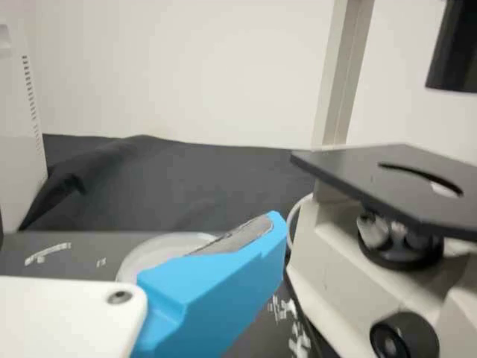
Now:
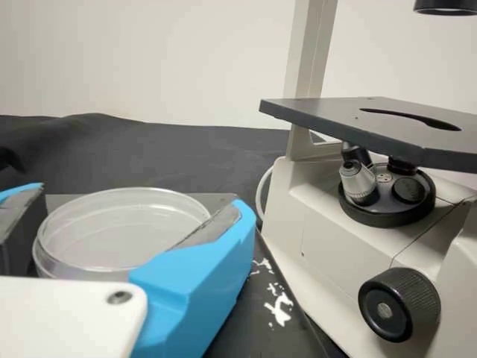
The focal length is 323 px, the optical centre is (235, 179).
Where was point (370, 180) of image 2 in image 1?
[383, 231]
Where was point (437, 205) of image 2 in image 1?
[444, 254]
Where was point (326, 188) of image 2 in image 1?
[348, 228]
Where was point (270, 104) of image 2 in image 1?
[299, 159]
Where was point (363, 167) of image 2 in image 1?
[377, 219]
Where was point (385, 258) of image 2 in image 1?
[395, 300]
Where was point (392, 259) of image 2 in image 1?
[400, 303]
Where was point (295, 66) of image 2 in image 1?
[323, 123]
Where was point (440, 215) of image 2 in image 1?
[448, 264]
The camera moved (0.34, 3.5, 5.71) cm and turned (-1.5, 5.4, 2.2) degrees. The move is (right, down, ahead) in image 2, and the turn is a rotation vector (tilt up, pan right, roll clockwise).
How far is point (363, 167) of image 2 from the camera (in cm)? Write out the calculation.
In image 1: (377, 219)
Lens distortion: small
Without the rotation = (377, 219) rotated by (1.5, -5.4, -2.2) degrees = (343, 204)
Shift in y = 204 - 167 = 37 px
Pixels from centre = 204 - 179 = 25 px
Depth = (focal length * move down - pixels from centre * move ahead) / shift = (323 * 3.5 - 25 * 5.71) / 37 = (1130.5 - 142.75) / 37 = 987.75 / 37 = 26.7 cm
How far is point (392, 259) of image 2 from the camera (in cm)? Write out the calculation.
In image 1: (400, 303)
Lens distortion: small
Without the rotation = (400, 303) rotated by (1.5, -5.4, -2.2) degrees = (366, 283)
Shift in x = 366 - 392 = -26 px
Pixels from centre = 366 - 235 = 131 px
Depth = (focal length * move right - pixels from centre * move ahead) / shift = (323 * 0.34 - 131 * 5.71) / (-26) = (109.82 - 748.01) / (-26) = -638.19 / (-26) = 24.5 cm
